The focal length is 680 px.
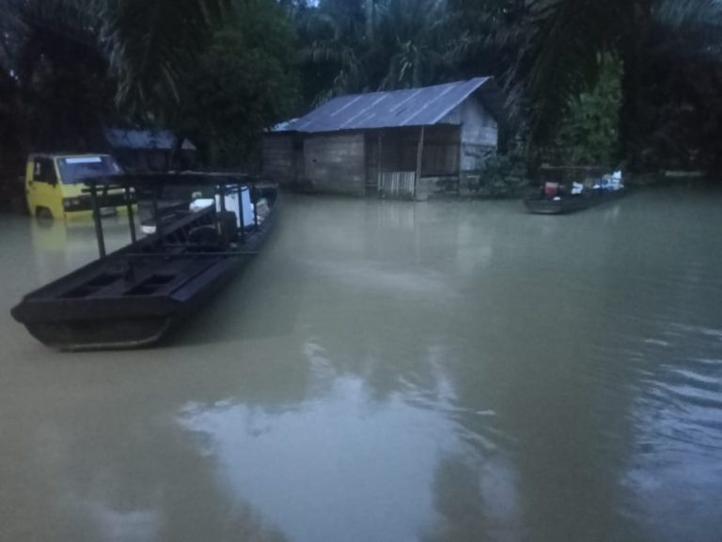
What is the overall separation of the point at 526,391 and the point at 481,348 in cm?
113

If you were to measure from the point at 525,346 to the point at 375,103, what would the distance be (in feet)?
58.6

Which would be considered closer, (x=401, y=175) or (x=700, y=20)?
(x=700, y=20)

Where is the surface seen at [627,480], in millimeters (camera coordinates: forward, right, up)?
(4094, 1610, -1264)

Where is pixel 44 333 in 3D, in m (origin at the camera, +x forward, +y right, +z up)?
(6.23, -2.91, -0.58)

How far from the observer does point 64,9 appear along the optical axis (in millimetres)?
15266

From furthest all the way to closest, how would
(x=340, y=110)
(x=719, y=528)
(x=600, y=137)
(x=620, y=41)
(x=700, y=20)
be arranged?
(x=340, y=110)
(x=600, y=137)
(x=700, y=20)
(x=719, y=528)
(x=620, y=41)

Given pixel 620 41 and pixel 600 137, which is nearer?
pixel 620 41

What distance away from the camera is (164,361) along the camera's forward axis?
6184 mm

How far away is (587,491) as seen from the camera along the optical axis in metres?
3.95

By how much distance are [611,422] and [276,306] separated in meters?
4.41

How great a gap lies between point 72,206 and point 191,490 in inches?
510

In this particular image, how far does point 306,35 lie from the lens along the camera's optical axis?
2698 centimetres

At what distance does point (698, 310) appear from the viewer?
7.99m

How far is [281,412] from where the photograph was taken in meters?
5.16

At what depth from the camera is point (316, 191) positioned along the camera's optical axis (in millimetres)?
24203

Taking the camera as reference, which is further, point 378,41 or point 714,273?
point 378,41

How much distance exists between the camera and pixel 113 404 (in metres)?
5.31

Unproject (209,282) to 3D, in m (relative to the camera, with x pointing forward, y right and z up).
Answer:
(6.91, -1.55, -0.12)

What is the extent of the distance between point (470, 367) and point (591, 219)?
11.3 m

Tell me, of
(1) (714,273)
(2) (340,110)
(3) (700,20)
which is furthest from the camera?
(2) (340,110)

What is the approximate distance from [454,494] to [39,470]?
2.61 metres

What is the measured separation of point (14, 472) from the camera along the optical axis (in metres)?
4.27
